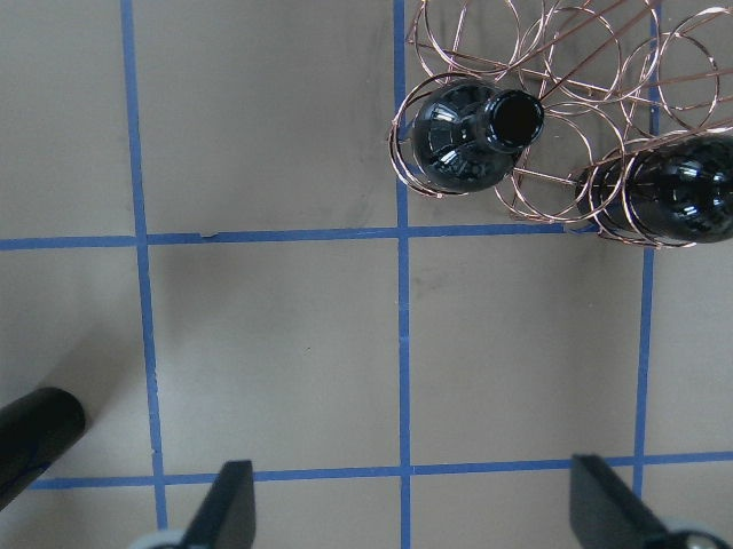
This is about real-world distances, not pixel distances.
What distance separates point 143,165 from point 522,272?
1.206 ft

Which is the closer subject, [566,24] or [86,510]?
[566,24]

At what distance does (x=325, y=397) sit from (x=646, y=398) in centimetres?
32.0

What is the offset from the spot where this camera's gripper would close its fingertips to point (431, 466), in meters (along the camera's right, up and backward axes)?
(0.051, -0.135, -0.375)

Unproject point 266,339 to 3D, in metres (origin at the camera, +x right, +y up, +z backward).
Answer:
(-0.099, -0.062, -0.512)

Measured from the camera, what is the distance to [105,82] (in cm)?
47.6

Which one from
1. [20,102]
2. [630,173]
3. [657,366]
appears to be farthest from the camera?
[657,366]

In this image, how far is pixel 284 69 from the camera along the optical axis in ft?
1.570

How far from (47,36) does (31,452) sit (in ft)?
1.176

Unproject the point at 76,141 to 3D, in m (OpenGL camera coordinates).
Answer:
(-0.266, 0.121, -0.482)

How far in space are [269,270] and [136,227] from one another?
12.8 centimetres

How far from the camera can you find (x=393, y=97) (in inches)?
19.09

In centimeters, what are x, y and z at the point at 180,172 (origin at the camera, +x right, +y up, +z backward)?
(-17.3, 9.4, -48.9)

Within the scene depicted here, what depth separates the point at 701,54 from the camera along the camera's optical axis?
0.489 meters

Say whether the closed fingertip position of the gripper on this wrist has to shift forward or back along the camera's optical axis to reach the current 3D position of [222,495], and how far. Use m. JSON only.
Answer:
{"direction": "back", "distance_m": 0.035}

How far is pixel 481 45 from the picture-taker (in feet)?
1.575

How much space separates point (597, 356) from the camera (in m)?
0.524

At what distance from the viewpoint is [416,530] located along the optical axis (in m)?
0.544

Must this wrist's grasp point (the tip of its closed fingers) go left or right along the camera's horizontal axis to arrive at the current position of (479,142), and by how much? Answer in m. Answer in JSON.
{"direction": "right", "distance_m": 0.052}

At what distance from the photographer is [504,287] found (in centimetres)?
51.2

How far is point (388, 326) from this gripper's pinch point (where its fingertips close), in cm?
35.4

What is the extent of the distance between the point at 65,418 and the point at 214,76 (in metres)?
0.340

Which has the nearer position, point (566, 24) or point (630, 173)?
point (630, 173)

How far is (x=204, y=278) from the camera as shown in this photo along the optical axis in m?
0.503

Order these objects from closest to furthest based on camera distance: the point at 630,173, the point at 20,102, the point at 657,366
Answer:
1. the point at 630,173
2. the point at 20,102
3. the point at 657,366

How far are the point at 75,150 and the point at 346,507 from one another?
1.409 ft

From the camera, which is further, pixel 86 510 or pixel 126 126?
pixel 86 510
